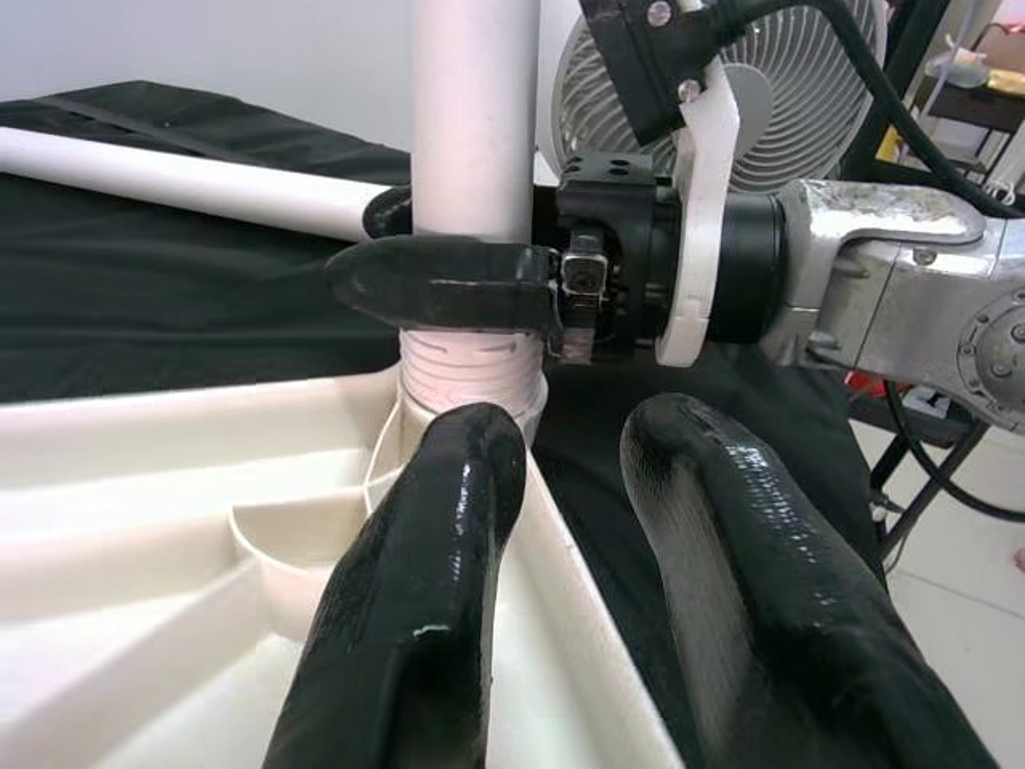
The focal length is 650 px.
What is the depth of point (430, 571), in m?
0.06
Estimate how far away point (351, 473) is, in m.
0.22
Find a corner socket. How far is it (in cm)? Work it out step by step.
Position in the image: (466, 377)
Edges: (399, 383), (546, 390)
Size in the image = sqrt((546 - 399)^2 + (390 - 383)^2) = 147 px
Real size ≈ 4.9 cm
Distance from the camera = focal length * real size / size in the image = 650 * 4.9 / 147 = 21.7 cm
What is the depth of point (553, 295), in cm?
17.4
